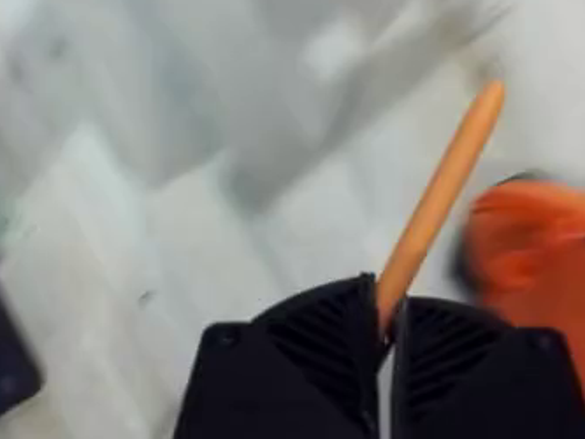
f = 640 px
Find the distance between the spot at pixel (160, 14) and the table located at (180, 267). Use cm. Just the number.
14.8

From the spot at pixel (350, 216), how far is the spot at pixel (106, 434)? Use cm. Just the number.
17.9

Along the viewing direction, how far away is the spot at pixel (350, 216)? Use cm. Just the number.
37.1

